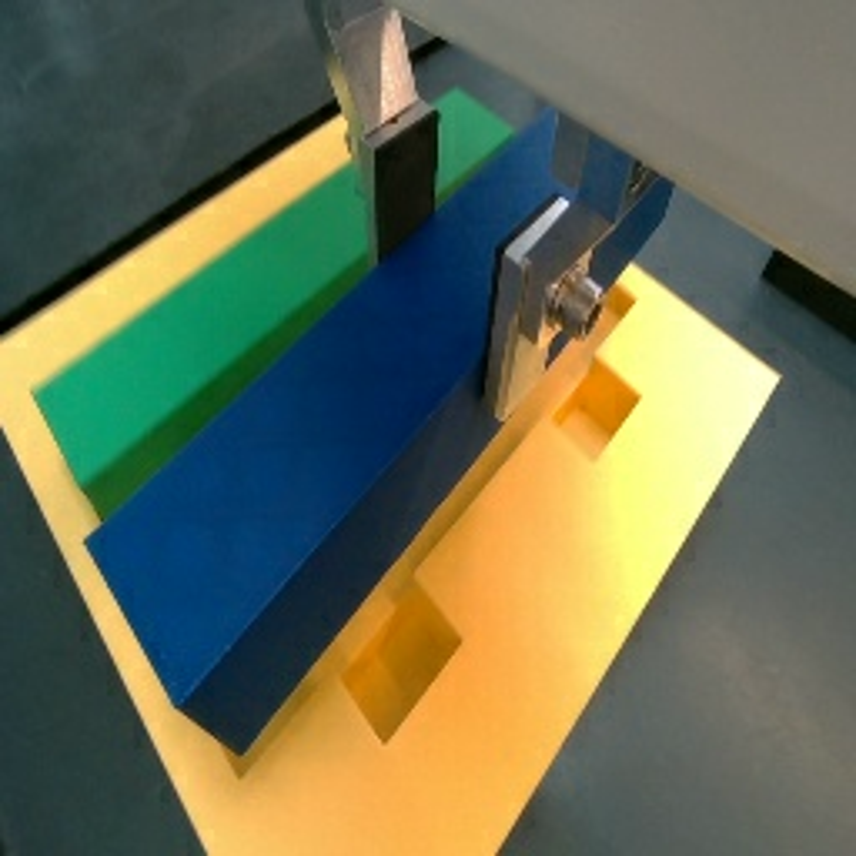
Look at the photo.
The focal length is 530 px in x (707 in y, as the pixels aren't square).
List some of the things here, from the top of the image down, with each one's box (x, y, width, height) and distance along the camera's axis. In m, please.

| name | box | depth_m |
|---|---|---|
| green rectangular block | [33, 90, 479, 428] | 0.167 |
| yellow board with slots | [0, 124, 776, 732] | 0.153 |

